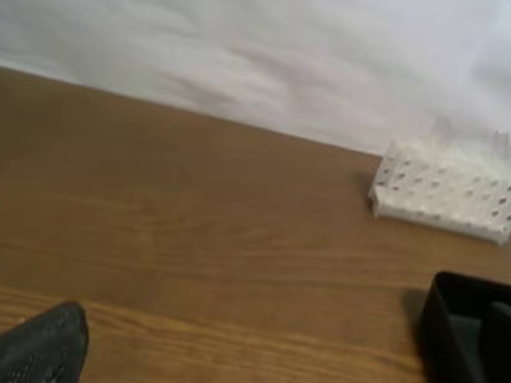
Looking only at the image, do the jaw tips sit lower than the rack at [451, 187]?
Yes.

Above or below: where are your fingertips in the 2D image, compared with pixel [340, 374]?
Above.

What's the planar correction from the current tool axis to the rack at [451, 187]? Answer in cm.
Right by 18.6 centimetres, down by 15.4 centimetres.

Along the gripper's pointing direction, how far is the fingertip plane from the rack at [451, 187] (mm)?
376 millimetres.

